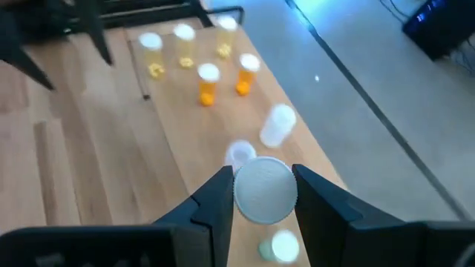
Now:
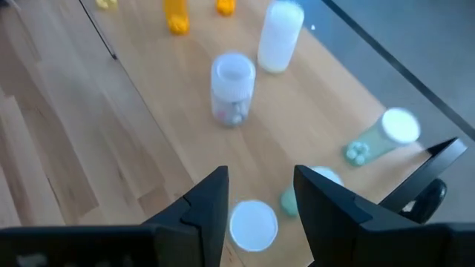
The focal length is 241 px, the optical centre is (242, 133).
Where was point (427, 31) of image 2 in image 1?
[418, 97]
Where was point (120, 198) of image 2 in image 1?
[131, 218]
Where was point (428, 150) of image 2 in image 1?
hidden
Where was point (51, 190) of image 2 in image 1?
[77, 202]
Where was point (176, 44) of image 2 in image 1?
[202, 113]
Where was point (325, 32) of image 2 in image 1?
[326, 83]
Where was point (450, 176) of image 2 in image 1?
hidden
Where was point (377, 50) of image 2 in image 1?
[371, 107]
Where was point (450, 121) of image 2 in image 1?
[429, 184]
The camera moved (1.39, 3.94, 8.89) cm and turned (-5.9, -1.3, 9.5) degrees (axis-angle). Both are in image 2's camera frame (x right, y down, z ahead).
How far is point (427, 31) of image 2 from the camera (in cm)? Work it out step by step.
Match in image 1: (418, 97)
Lens distortion: small
With the camera's turn undone = (418, 97) rotated by (5.9, 1.3, -9.5) degrees = (421, 40)
Disparity in y = 40 - 31 = 9 px, too small to triangulate
Depth ≈ 180.1 cm
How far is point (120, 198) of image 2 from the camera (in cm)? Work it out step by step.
Match in image 1: (131, 218)
Lens distortion: small
With the camera's turn undone = (131, 218) rotated by (5.9, 1.3, -9.5) degrees = (154, 206)
Disparity in x = 154 - 120 = 34 px
Pixels from centre = 154 - 242 = -88 px
Depth = (focal length × move right - pixels from centre × move ahead) / disparity = (241 × 1.39 - (-88) × 8.89) / 34 = (334.99 - (-782.32)) / 34 = 1117.31 / 34 = 32.9 cm
